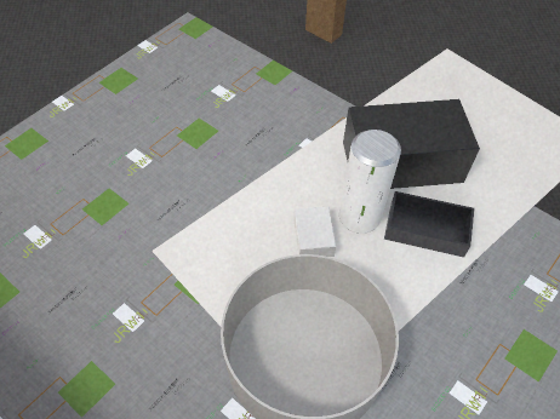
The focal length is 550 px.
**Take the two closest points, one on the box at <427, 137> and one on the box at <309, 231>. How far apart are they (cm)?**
around 5.5 cm

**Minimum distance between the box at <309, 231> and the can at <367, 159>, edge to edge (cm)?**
around 1.4 cm

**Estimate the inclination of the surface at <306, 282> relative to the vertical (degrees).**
around 2 deg

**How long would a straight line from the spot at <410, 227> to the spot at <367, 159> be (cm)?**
around 15.0 cm

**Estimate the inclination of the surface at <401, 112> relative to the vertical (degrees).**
around 90 deg

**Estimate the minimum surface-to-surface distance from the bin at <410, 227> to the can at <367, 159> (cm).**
around 0.8 cm

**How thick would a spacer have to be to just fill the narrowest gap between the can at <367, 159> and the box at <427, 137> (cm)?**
around 1.5 cm

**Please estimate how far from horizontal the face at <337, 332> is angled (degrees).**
around 0 deg

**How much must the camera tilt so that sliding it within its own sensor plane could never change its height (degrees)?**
around 36 deg

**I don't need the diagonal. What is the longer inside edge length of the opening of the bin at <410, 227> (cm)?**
around 9.2 cm

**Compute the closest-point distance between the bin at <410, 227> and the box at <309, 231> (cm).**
around 6.5 cm

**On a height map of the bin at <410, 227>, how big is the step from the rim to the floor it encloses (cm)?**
around 2.3 cm

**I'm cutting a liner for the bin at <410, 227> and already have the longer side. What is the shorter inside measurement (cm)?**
around 5.2 cm

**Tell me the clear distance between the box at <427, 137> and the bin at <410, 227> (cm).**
around 2.3 cm

